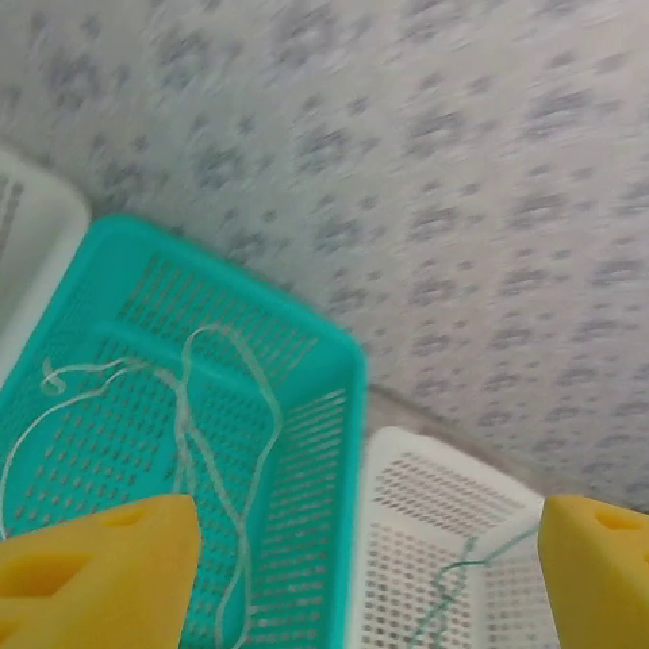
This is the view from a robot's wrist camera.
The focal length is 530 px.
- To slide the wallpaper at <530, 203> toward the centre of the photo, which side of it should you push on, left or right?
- Right.
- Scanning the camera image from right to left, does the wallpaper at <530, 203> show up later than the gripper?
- No.
